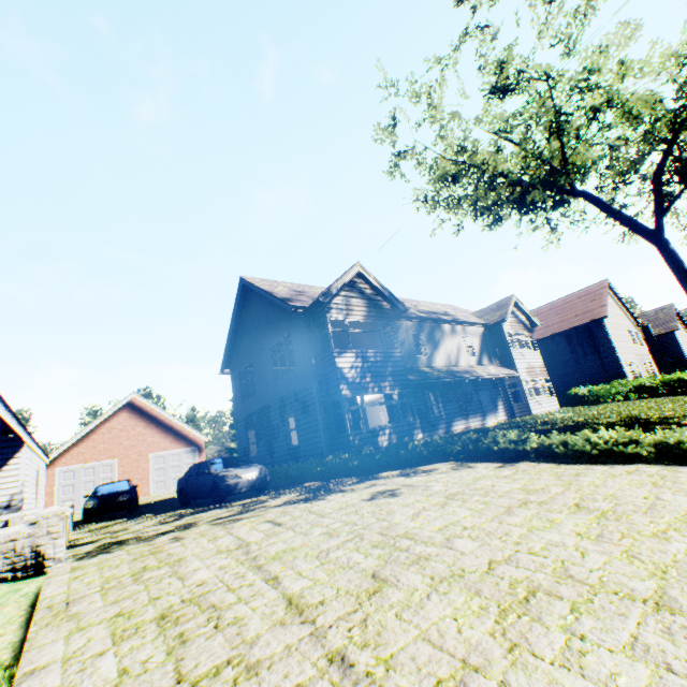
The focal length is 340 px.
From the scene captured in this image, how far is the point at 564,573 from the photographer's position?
3443 mm

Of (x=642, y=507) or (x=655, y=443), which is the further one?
(x=655, y=443)

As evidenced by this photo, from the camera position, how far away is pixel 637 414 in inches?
594

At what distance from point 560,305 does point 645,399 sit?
51.4ft

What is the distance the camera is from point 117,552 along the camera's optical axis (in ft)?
21.2

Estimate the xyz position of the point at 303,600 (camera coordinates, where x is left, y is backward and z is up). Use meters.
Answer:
(0.42, -3.61, -2.70)

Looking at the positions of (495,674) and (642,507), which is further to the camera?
(642,507)

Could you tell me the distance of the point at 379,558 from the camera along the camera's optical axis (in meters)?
4.38

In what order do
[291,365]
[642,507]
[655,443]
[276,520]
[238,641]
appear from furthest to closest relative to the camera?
[291,365] > [655,443] > [276,520] > [642,507] > [238,641]

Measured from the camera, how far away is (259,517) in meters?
7.16

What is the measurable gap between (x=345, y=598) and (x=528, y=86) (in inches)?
799

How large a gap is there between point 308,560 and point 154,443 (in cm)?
2676

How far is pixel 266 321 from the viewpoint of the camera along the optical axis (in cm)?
1895

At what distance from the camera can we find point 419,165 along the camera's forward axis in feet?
65.4

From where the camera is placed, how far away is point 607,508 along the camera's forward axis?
16.6 ft

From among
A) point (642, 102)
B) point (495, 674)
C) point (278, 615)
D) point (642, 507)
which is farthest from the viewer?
point (642, 102)

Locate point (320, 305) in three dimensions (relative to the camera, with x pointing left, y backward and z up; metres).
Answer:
(1.00, -14.95, 1.66)

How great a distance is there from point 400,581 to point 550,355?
3588cm

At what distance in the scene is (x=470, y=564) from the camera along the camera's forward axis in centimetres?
391

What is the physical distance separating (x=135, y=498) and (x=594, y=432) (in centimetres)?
2044

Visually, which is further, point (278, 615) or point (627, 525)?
point (627, 525)

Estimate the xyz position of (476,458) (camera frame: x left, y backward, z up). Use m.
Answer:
(-4.04, -10.46, -3.51)

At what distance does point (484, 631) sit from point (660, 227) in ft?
62.1
